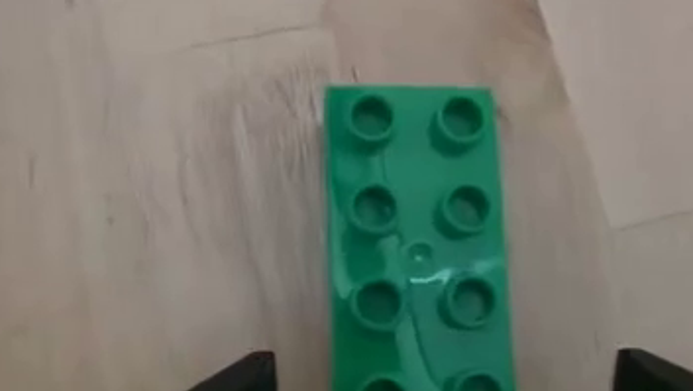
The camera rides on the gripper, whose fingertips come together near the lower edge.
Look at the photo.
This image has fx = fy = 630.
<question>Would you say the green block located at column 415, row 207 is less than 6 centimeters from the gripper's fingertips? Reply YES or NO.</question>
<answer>YES</answer>
